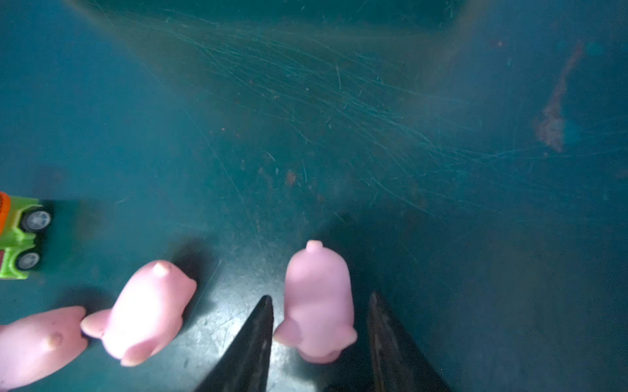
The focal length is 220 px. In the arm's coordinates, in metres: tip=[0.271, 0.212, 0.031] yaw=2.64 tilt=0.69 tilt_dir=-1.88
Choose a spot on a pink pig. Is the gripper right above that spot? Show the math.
Pink pig: pixel (136, 328)
Where the gripper would land: (313, 305)
Offset right in the image ≈ -0.084 m
Offset up in the image ≈ -0.012 m
Image right, in the arm's axes = (cos(yaw), sin(yaw)) = (cos(2.64), sin(2.64)) = (-0.877, 0.481)
Image up, in the arm's axes = (-sin(yaw), cos(yaw)) = (-0.481, -0.877)
Move = offset right * image right + offset up * image up = -0.084 * (-0.877, 0.481) + (-0.012) * (-0.481, -0.877) = (0.079, -0.030) m
Goal = tip + move = (0.271, 0.212) + (0.079, -0.030) = (0.350, 0.182) m
Distance to move = sqrt(0.079^2 + (-0.030)^2) = 0.085 m
Lined up (within 0.02 m)? 0.085 >= 0.02, so no
